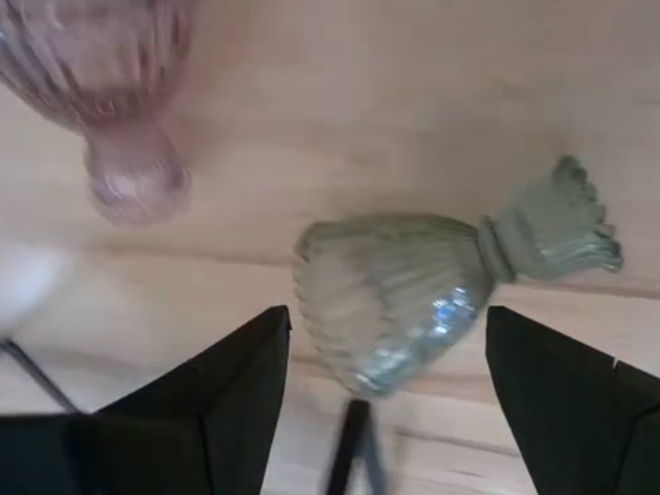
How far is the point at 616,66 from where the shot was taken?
122mm

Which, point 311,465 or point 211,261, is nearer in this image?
point 211,261

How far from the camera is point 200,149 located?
0.191 m

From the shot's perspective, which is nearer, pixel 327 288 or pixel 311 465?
pixel 327 288

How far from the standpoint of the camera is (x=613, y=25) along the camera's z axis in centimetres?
11.6

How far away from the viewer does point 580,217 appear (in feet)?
0.444

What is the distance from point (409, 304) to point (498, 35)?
0.088m

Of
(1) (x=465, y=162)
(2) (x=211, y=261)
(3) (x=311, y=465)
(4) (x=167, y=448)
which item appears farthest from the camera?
(3) (x=311, y=465)

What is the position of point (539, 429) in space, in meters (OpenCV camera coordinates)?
(0.039, 0.034, 0.080)

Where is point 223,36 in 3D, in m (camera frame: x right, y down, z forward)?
(-0.037, -0.073, 0.156)

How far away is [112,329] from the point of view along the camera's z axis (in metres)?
0.322

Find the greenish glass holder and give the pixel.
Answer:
(436, 294)

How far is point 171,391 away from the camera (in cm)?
6.5

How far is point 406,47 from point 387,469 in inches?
11.55

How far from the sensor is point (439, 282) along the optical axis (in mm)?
150

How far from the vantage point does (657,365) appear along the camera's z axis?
0.599ft

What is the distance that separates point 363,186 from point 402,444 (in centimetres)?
19.9

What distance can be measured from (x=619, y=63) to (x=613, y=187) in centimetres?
4.1
